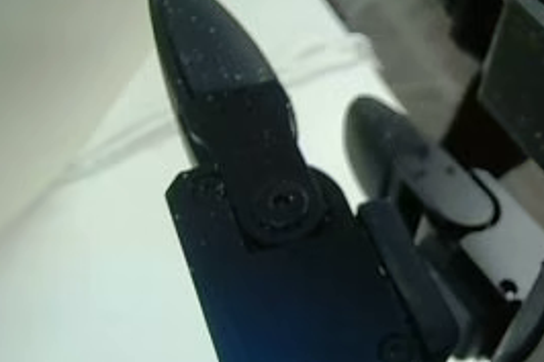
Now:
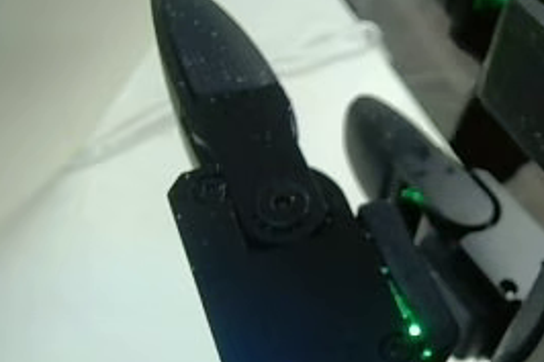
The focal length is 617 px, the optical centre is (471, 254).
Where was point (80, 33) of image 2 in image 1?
[76, 52]
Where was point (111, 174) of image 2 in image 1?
[102, 187]
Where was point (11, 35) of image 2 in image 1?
[8, 54]
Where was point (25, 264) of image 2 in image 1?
[17, 277]
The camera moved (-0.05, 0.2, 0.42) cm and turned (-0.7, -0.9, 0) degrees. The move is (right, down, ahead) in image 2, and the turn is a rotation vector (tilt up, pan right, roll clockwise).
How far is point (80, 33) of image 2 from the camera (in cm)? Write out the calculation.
Same point in image 1: (76, 52)
Lens distortion: small
Without the rotation = (76, 52) rotated by (0.7, 0.9, 0) degrees = (88, 46)
Disparity in y = 46 - 33 = 13 px
Pixels from centre = 46 - 254 = -208 px
Depth = (focal length * move down - pixels from centre * move ahead) / disparity = (617 * 0.2 - (-208) * 0.42) / 13 = (123.4 - (-87.36)) / 13 = 210.76 / 13 = 16.2 cm
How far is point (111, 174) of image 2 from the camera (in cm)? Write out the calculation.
Same point in image 1: (102, 187)
Lens distortion: small
Without the rotation = (102, 187) rotated by (0.7, 0.9, 0) degrees = (115, 180)
Disparity in y = 180 - 174 = 6 px, too small to triangulate
Estimated depth: about 29.5 cm
